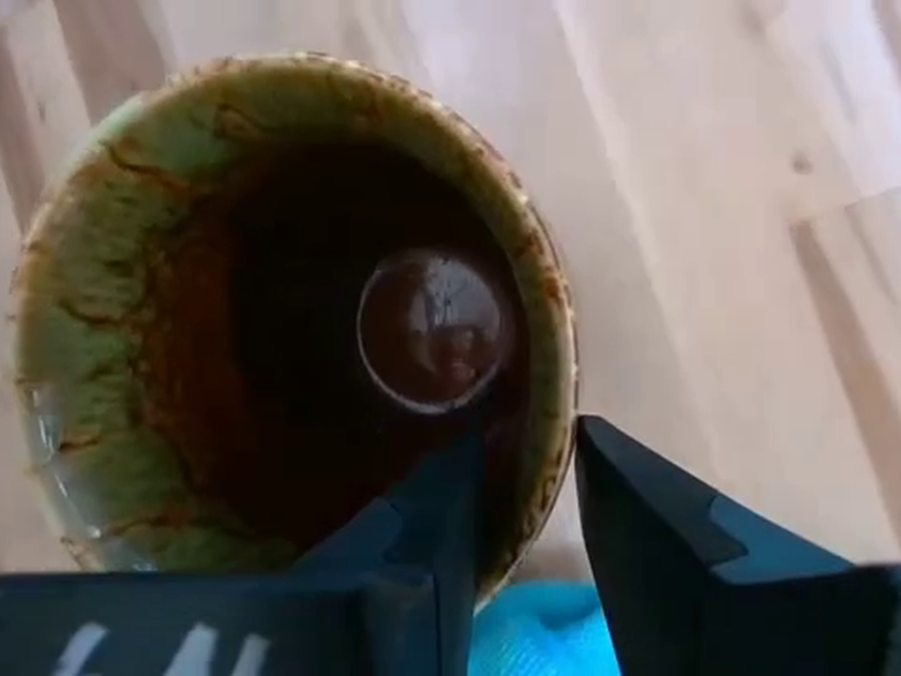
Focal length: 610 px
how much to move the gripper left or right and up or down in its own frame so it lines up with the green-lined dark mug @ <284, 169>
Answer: 5.0 cm to the left and 4.4 cm up
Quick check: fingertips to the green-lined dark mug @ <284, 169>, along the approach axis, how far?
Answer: about 3.6 cm
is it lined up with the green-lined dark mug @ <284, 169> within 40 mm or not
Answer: no
